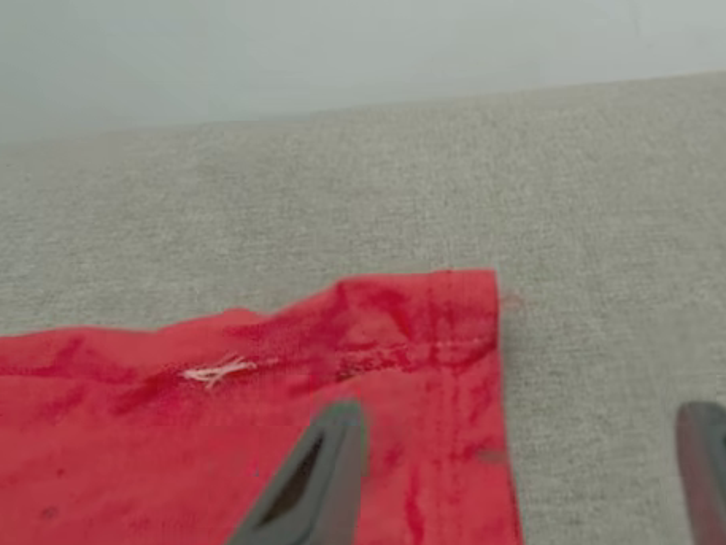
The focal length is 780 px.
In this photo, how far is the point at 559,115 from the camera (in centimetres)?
35.7

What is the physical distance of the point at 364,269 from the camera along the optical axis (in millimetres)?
268

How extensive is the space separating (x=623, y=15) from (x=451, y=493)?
0.457 m

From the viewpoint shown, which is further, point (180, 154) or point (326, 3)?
point (326, 3)

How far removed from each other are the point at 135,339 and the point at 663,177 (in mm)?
195

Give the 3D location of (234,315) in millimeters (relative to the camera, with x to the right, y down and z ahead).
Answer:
(-35, 13, 230)

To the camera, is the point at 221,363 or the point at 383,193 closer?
the point at 221,363

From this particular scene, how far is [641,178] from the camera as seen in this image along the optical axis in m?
0.293

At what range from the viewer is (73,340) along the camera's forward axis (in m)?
0.239

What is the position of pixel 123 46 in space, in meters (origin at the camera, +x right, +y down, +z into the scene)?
(-0.157, -0.149, 0.586)

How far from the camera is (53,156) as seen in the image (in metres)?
0.403

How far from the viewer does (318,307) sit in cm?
21.8

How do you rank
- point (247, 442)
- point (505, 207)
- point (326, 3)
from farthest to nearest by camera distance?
1. point (326, 3)
2. point (505, 207)
3. point (247, 442)

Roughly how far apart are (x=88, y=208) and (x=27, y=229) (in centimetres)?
2.3

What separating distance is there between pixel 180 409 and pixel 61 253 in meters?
0.120

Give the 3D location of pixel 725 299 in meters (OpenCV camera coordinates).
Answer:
(0.110, 0.007, 0.225)

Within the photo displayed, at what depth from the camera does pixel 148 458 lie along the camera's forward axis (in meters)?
0.206

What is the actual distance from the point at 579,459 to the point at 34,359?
0.157m

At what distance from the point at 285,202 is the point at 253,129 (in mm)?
96

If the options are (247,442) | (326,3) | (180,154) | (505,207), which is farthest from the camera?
(326,3)

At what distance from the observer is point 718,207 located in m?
0.267

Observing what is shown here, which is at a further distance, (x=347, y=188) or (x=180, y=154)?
(x=180, y=154)

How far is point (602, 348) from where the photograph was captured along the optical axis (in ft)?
0.711
